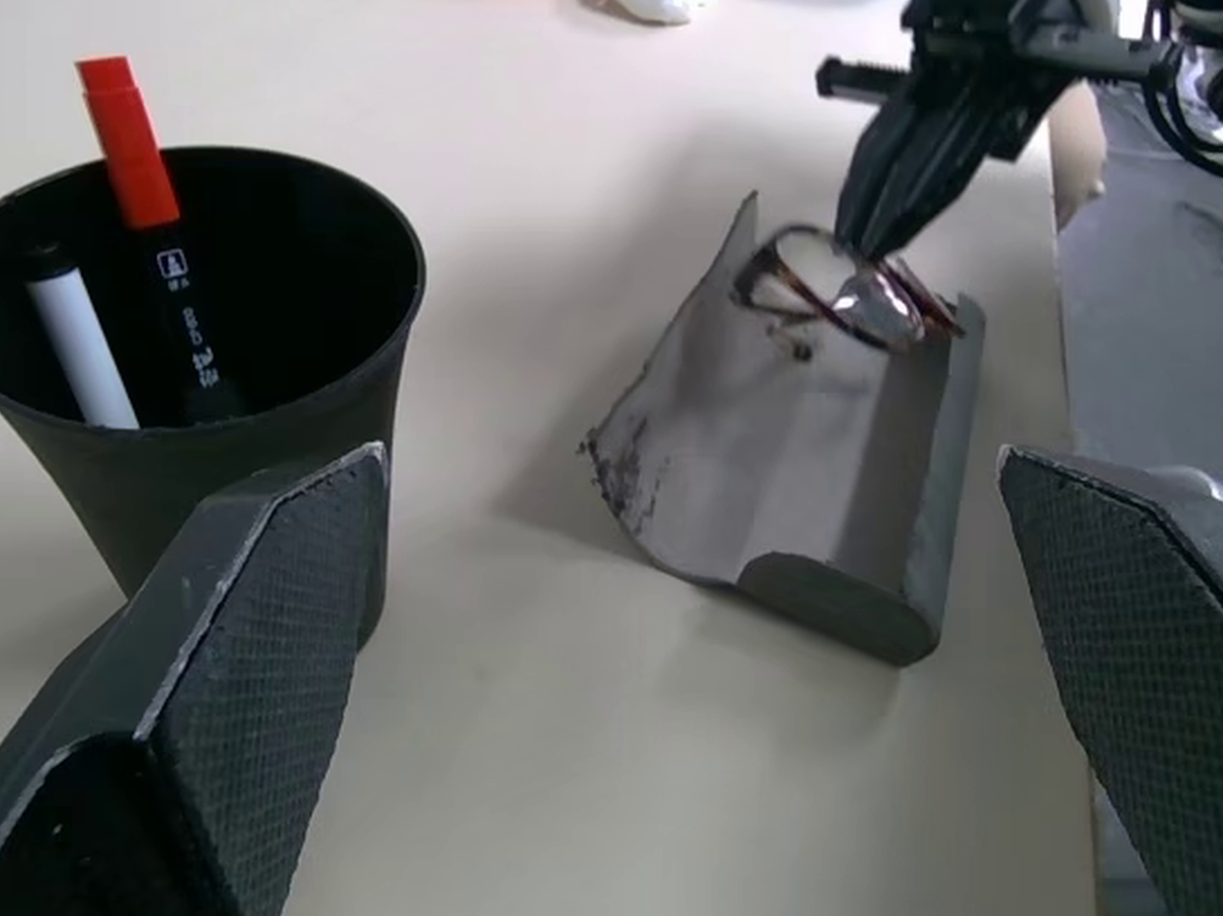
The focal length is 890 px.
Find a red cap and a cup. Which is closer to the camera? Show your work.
Red cap: at (113, 99), depth ≈ 16.8 cm
Cup: at (254, 223), depth ≈ 19.9 cm
Depths: 16.8 < 19.9
Closer: red cap
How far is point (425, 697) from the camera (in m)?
0.225
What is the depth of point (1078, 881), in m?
0.219
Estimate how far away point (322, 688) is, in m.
0.082
